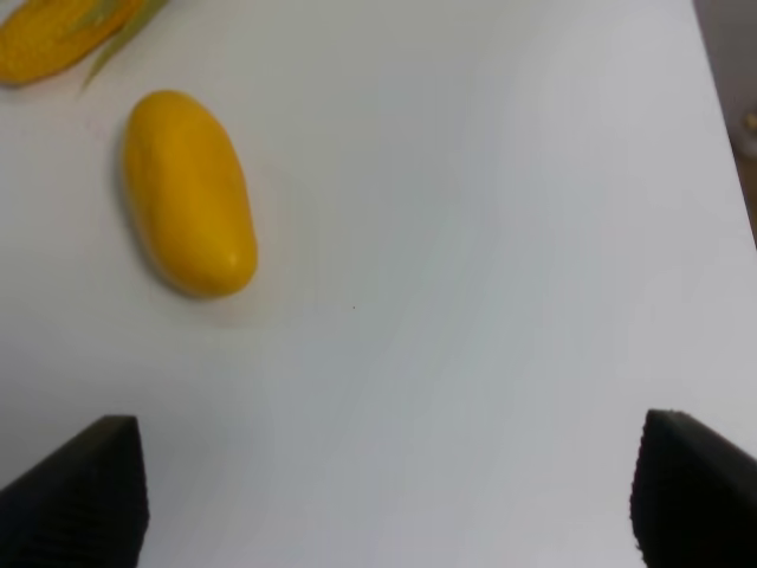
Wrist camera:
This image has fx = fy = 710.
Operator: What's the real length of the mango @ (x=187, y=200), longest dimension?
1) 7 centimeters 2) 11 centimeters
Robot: 2
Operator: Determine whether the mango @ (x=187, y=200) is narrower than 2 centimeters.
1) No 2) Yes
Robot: 1
